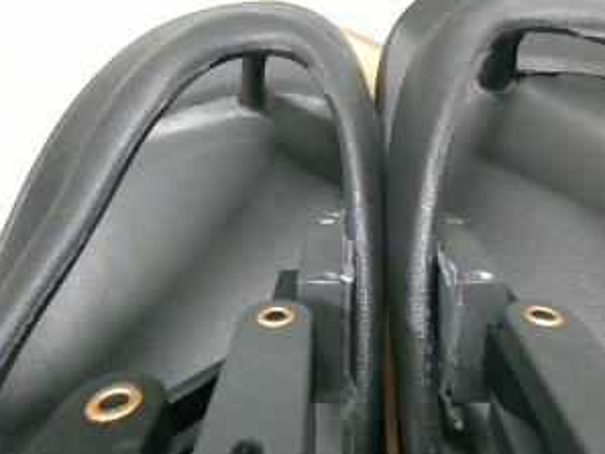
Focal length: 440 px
depth to the spot at (551, 74): 18 centimeters
dist the spot at (424, 106) to the spot at (3, 88): 31 centimeters
lens-to-spot at (424, 106) distance: 10 centimeters
